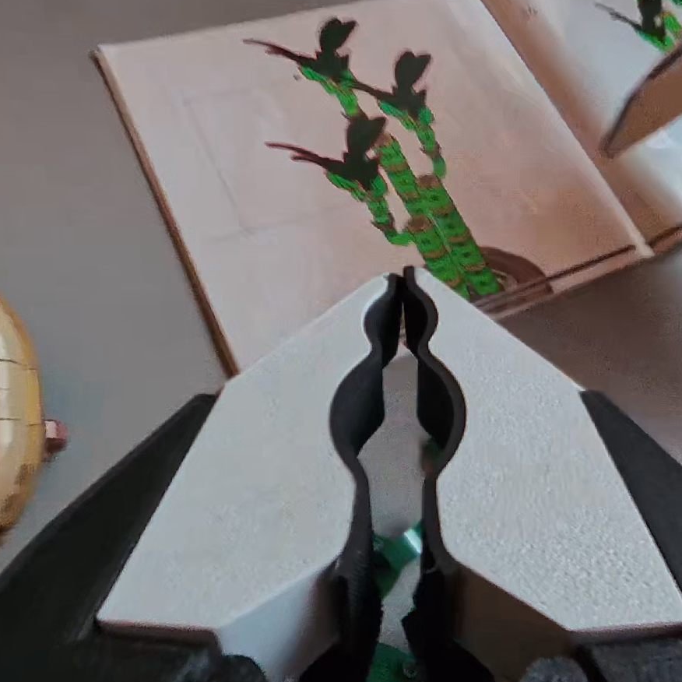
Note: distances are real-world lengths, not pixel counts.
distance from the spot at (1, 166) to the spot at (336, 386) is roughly 21.4 centimeters
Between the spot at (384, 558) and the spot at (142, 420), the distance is 9.3 centimeters.
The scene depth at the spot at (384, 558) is 20.0 centimeters.
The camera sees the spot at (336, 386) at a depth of 9.8 centimeters.
